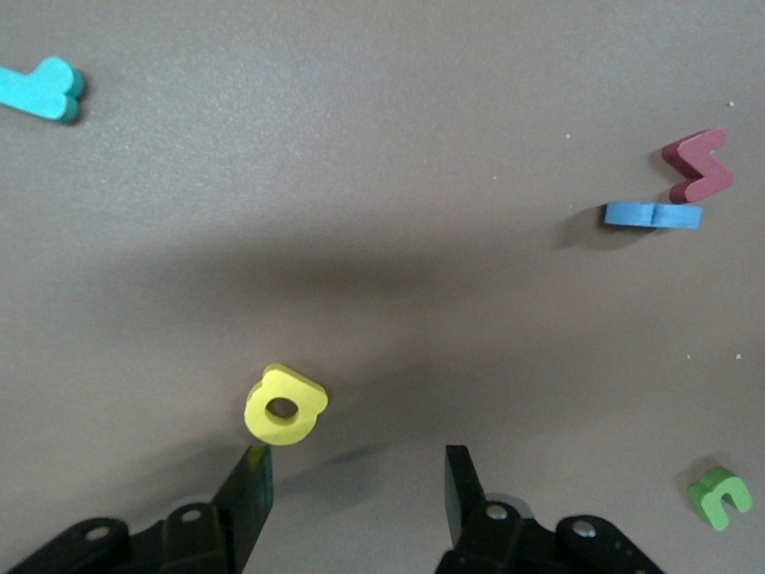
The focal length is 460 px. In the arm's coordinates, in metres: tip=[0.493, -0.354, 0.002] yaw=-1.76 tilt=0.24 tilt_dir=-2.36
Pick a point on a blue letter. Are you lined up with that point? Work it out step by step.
Blue letter: at (650, 215)
Where the gripper would land: (352, 449)
Offset right in the image ≈ 0.105 m
Offset up in the image ≈ 0.085 m
Image right, in the arm's axes = (cos(yaw), sin(yaw)) = (cos(-1.76), sin(-1.76)) = (-0.188, -0.982)
Image up, in the arm's axes = (-sin(yaw), cos(yaw)) = (0.982, -0.188)
Move = offset right × image right + offset up × image up = 0.105 × (-0.188, -0.982) + 0.085 × (0.982, -0.188) = (0.064, -0.119) m
Target = tip + move = (0.493, -0.354) + (0.064, -0.119) = (0.557, -0.473) m
Length of the move = √(0.064² + (-0.119)²) = 0.135 m
Lined up (within 0.02 m)? 0.135 ≥ 0.02, so no
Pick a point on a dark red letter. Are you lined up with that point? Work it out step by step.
Dark red letter: at (699, 165)
Where the gripper would land: (352, 449)
Offset right in the image ≈ 0.138 m
Offset up in the image ≈ 0.103 m
Image right, in the arm's axes = (cos(yaw), sin(yaw)) = (cos(-1.76), sin(-1.76)) = (-0.188, -0.982)
Image up, in the arm's axes = (-sin(yaw), cos(yaw)) = (0.982, -0.188)
Move = offset right × image right + offset up × image up = 0.138 × (-0.188, -0.982) + 0.103 × (0.982, -0.188) = (0.075, -0.155) m
Target = tip + move = (0.493, -0.354) + (0.075, -0.155) = (0.568, -0.509) m
Length of the move = √(0.075² + (-0.155)²) = 0.172 m
Lined up (within 0.02 m)? 0.172 ≥ 0.02, so no
